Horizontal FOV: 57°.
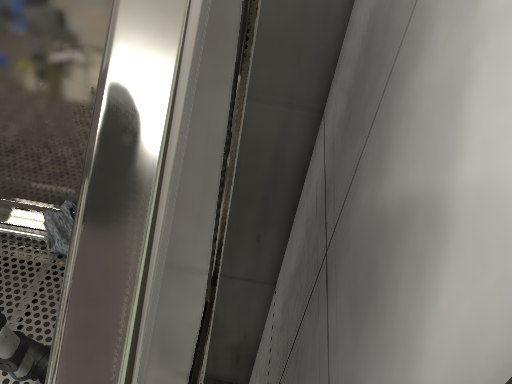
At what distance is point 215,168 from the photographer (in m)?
0.450

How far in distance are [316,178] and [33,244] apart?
464 millimetres

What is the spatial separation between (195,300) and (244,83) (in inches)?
10.86

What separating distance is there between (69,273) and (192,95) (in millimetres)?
68

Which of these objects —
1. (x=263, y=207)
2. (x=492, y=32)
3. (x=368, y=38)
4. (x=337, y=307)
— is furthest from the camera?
(x=263, y=207)

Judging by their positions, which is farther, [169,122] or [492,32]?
[492,32]

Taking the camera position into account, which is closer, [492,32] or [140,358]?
[140,358]

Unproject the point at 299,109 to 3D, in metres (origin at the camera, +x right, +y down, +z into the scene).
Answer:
(0.071, -0.134, 0.773)

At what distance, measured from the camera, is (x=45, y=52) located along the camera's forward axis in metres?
0.609

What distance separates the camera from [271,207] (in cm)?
91.4

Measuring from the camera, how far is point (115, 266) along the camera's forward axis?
0.468 ft

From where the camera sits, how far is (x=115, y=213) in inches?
5.60

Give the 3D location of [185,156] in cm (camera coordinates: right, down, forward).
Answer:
(-3.6, -1.8, 23.9)

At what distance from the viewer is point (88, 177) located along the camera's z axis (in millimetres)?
142

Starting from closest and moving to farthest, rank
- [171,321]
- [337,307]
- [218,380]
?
[171,321]
[337,307]
[218,380]

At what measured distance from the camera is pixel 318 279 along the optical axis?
553 millimetres

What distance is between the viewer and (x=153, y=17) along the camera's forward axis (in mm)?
142

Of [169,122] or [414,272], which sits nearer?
[169,122]

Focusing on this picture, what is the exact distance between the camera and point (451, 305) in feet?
0.700

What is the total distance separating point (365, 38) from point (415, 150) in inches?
10.79

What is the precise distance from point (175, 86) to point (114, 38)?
0.90 inches

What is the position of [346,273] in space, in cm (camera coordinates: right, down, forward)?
(8.0, 7.2, 42.2)

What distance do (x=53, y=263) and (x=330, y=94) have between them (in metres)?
0.504
